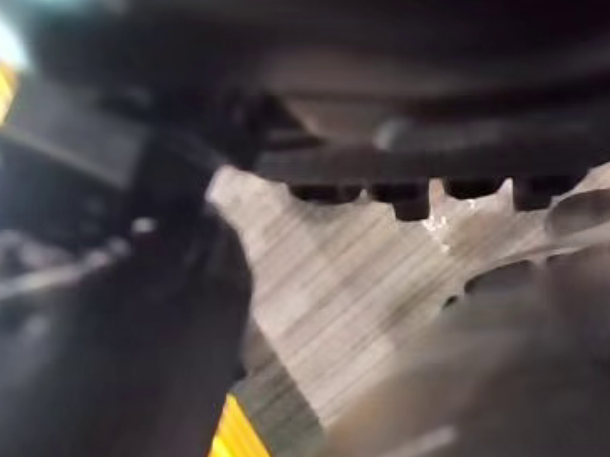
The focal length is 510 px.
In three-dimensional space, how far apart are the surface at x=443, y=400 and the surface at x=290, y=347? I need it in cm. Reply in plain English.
I'd say 63.0cm.
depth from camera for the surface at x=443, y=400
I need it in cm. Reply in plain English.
6.5cm from the camera.
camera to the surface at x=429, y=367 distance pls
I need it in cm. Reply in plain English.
8.1cm.
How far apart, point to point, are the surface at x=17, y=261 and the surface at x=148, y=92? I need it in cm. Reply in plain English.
approx 1.9cm
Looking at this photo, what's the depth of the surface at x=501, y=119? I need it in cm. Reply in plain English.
I'd estimate 5.8cm.
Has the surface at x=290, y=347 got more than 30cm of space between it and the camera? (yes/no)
Yes.
